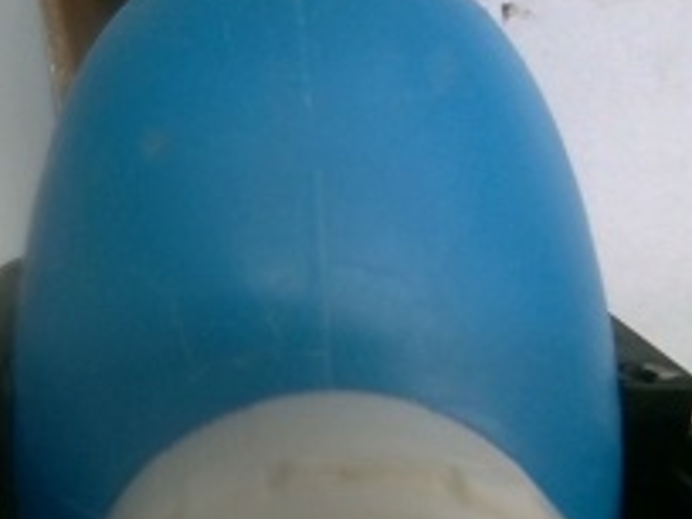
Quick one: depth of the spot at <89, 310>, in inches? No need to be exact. about 3 inches
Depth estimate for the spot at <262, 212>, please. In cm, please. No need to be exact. about 7 centimetres
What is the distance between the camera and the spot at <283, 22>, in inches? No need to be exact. about 3 inches
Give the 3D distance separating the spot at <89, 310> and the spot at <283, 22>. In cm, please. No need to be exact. about 4 centimetres
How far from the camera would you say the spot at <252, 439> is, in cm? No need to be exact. about 6 centimetres
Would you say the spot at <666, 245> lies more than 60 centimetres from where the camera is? no
